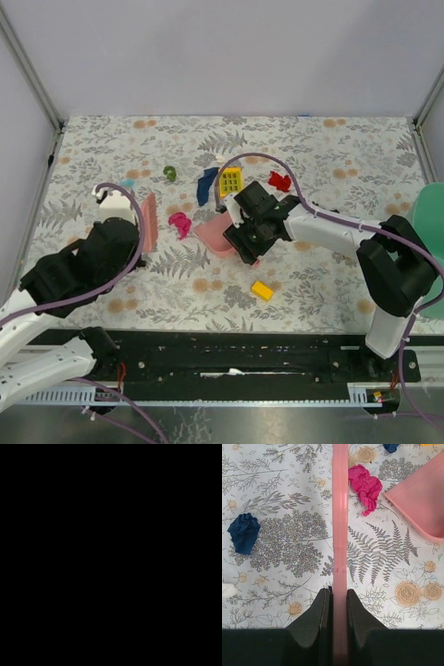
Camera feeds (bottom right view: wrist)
Question: Give me the depth of the pink brush seen at (340, 525).
Answer: 153 millimeters

Question: Give me the depth of the tiny white scrap seen at (226, 588).
Answer: 354 millimeters

Question: Give me the depth of the wrinkly magenta scrap seen at (366, 486).
Answer: 377 millimeters

